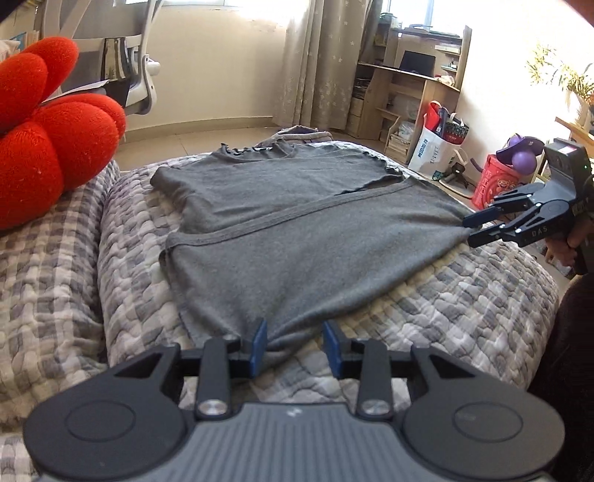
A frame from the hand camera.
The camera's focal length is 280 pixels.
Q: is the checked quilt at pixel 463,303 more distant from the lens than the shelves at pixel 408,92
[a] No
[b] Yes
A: [a] No
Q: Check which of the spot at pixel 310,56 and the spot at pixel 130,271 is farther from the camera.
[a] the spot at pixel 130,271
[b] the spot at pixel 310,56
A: [b] the spot at pixel 310,56
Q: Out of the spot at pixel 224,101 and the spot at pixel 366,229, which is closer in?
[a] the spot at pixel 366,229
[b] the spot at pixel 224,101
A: [a] the spot at pixel 366,229
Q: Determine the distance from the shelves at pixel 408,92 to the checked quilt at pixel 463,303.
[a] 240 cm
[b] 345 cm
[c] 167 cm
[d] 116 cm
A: [a] 240 cm
